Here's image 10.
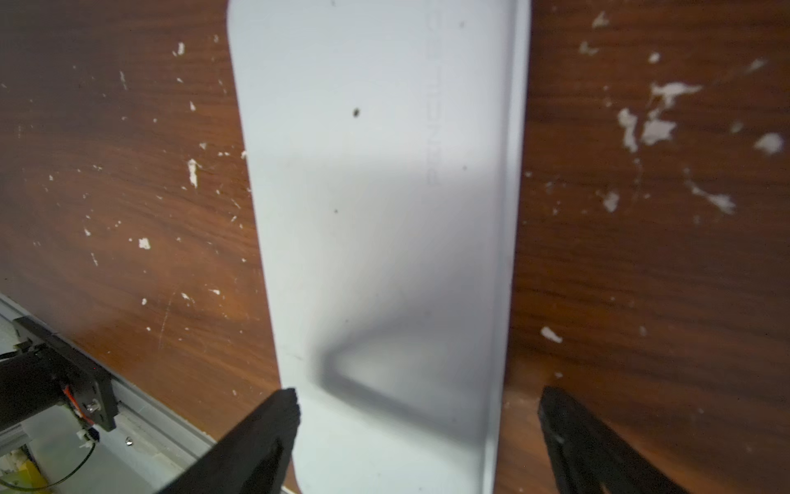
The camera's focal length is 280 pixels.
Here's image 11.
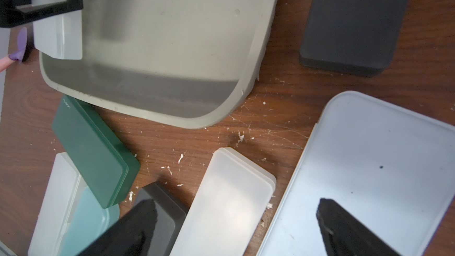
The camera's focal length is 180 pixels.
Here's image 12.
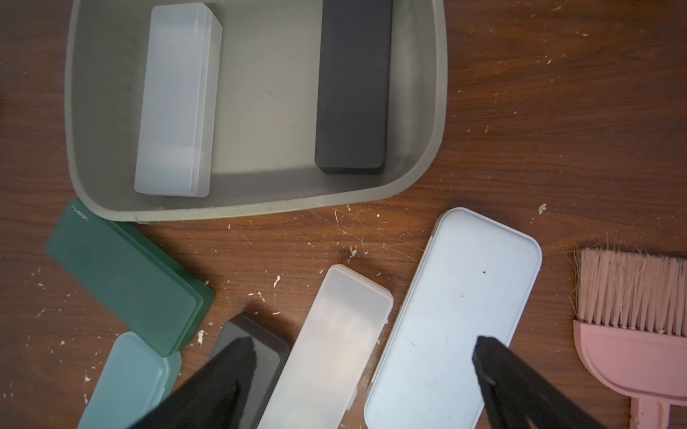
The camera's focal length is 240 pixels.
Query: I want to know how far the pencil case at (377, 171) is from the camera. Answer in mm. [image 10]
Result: 89 millimeters.
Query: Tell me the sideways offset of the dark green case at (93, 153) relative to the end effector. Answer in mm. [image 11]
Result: Left 202 millimeters.
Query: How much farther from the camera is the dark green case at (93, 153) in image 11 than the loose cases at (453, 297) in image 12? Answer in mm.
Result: 52 millimeters.
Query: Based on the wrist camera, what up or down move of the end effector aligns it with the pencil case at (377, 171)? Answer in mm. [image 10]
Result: Up 68 millimeters.
